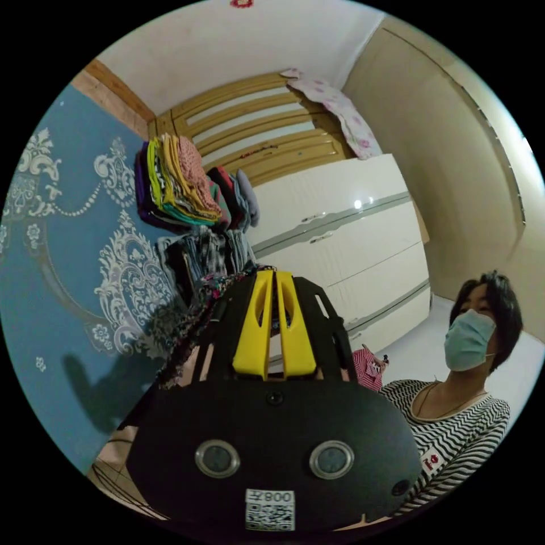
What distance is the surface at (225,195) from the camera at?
It's about 105.0 cm away.

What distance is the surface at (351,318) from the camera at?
It's about 178.2 cm away.

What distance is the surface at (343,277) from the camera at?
It's about 168.2 cm away.

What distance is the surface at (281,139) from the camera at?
It's about 148.4 cm away.

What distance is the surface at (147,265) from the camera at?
It's about 46.9 cm away.

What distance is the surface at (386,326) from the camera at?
It's about 185.0 cm away.

